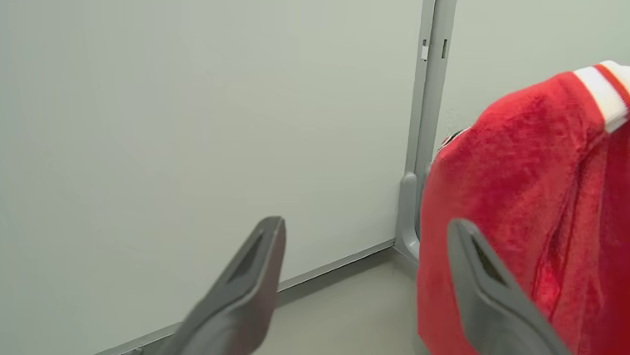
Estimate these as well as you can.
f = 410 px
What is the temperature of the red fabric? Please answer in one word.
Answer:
Unknown
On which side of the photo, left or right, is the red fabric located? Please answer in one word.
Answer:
Right
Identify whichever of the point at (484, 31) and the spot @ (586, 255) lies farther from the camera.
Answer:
the point at (484, 31)
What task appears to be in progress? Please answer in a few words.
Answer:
Possibly handling a cloth item
